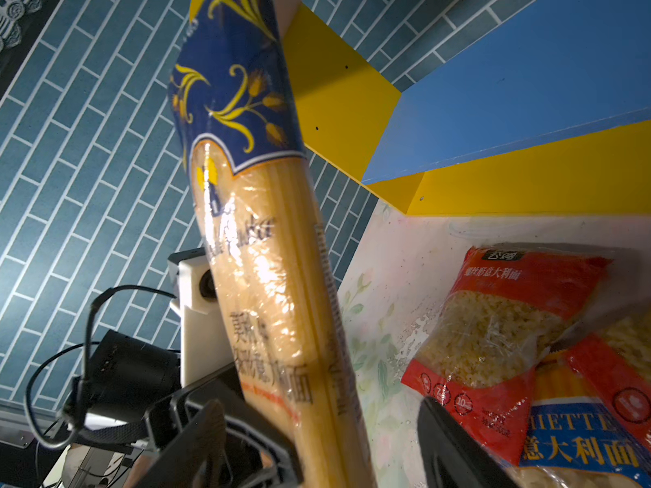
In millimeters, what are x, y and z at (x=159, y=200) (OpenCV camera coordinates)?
(-395, -96, 642)

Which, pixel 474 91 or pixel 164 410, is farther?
pixel 474 91

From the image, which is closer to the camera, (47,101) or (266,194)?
(266,194)

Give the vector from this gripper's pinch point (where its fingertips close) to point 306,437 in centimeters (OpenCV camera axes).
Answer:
(-0.3, 1.4, 0.7)

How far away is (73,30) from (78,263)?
0.46m

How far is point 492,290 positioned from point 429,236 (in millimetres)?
229

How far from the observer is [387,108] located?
59.0cm

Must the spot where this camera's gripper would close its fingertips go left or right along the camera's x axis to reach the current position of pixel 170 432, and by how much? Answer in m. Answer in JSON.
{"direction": "left", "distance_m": 0.079}

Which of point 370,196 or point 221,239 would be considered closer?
point 221,239

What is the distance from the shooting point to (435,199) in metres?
0.56

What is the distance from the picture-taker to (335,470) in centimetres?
9.9

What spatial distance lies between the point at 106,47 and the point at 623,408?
0.94 m

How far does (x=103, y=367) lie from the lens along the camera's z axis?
0.18 metres

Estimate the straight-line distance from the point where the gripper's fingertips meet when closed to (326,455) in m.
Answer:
0.02

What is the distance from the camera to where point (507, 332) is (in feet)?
0.95

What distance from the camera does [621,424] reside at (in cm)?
20.4

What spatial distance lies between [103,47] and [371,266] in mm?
745

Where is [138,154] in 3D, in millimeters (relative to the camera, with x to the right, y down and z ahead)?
(-430, -191, 622)

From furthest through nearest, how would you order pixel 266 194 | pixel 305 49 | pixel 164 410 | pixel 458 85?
1. pixel 305 49
2. pixel 458 85
3. pixel 164 410
4. pixel 266 194

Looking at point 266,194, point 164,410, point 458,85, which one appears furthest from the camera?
point 458,85

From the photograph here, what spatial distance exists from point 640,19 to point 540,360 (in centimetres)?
27.9

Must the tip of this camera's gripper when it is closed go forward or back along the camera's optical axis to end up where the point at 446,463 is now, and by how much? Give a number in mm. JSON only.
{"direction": "back", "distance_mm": 22}

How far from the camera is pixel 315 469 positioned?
0.10m

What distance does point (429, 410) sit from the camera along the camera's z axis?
8.5cm

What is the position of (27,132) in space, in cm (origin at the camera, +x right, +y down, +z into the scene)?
(-60.6, -21.3, 54.6)

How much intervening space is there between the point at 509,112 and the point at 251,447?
372mm

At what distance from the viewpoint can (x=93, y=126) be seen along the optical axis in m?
0.59
